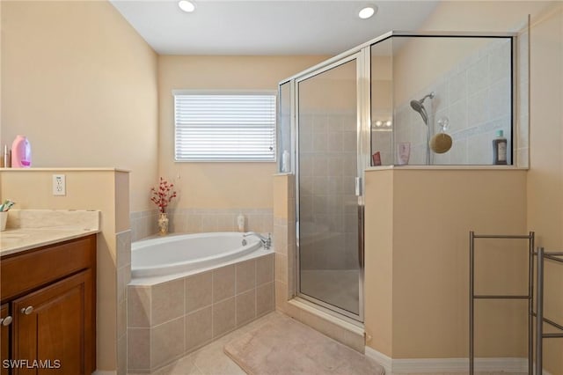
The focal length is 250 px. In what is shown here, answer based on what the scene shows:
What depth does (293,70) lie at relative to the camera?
303cm

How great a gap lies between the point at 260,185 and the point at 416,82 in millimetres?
1898

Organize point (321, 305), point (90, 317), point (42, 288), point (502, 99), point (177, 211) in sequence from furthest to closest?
point (177, 211) > point (321, 305) > point (502, 99) > point (90, 317) > point (42, 288)

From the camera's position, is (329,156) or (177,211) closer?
(329,156)

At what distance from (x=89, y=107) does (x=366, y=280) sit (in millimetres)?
2454

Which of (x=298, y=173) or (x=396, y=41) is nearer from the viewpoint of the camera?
(x=396, y=41)

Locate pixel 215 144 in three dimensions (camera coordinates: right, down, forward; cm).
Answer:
(-80, -52, 306)

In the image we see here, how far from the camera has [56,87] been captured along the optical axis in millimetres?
1746

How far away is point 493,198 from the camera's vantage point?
4.85 feet

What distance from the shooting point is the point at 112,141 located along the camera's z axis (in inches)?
88.3

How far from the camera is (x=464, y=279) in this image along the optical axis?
4.89 ft

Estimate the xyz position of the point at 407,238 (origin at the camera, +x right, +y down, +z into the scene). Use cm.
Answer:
(75, 31, 149)

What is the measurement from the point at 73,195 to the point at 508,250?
252cm

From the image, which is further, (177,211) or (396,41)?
(177,211)

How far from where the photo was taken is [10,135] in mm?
1520

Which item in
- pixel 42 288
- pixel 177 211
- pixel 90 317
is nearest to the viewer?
pixel 42 288

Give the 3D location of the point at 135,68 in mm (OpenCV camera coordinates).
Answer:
(-1487, -1210, 2549)

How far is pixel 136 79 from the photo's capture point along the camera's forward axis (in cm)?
258

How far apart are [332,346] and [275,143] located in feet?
7.08

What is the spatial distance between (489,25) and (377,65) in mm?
779

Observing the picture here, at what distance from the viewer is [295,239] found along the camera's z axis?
214 centimetres

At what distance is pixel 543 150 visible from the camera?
136 cm

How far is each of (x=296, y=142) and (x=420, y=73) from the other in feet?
4.09
